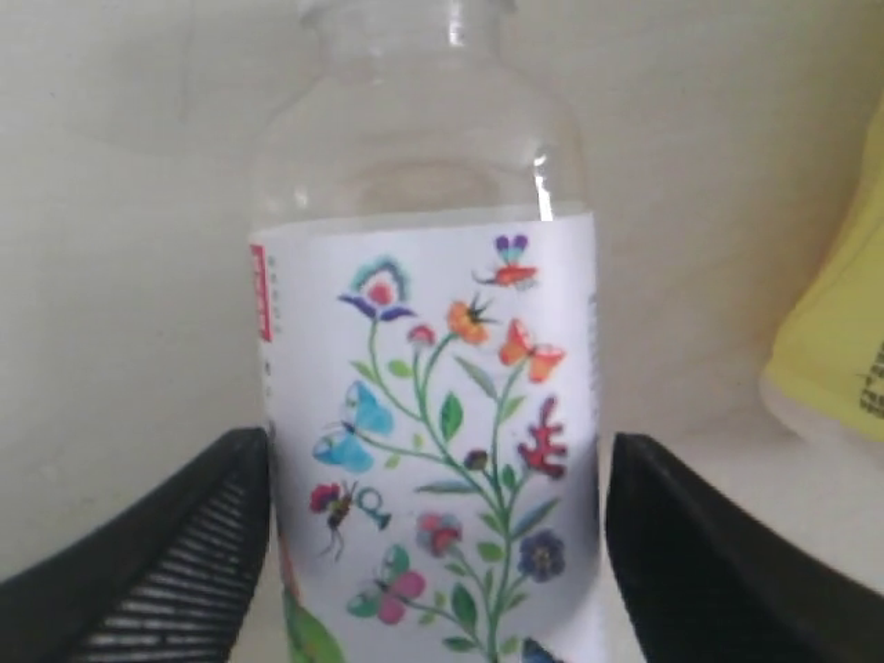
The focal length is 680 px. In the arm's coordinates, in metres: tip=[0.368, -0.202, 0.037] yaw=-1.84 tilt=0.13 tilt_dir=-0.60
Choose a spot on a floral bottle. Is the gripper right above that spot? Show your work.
Floral bottle: at (428, 416)
Going straight down, the gripper lands at: (448, 482)
Gap right in the image: about -0.003 m
Gap up in the image: about 0.015 m
Image right, in the arm's axes = (cos(yaw), sin(yaw)) = (cos(-1.84), sin(-1.84)) = (-0.266, -0.964)
Image up, in the arm's axes = (-sin(yaw), cos(yaw)) = (0.964, -0.266)
Move = gap right * image right + gap up * image up = -0.003 * (-0.266, -0.964) + 0.015 * (0.964, -0.266) = (0.015, -0.001) m
Goal = tip + move = (0.368, -0.202) + (0.015, -0.001) = (0.383, -0.203) m
Length of the move = sqrt(0.015^2 + (-0.001)^2) = 0.015 m
Lined up (within 0.02 m)? 0.015 < 0.02, so yes
